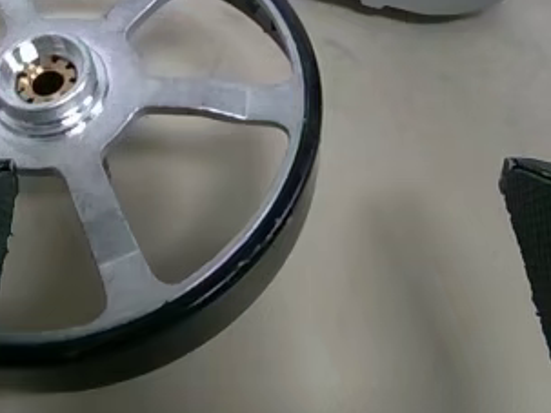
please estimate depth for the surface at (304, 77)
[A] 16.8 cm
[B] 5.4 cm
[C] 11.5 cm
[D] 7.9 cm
[C] 11.5 cm

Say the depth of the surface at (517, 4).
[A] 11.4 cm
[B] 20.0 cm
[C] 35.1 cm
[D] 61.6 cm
[B] 20.0 cm

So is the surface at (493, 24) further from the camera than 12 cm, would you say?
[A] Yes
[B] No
[A] Yes

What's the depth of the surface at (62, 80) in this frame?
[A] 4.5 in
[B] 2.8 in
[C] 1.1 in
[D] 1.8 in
[A] 4.5 in

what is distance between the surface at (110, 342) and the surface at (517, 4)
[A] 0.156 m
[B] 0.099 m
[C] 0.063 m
[A] 0.156 m

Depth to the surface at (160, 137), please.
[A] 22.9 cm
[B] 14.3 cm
[B] 14.3 cm

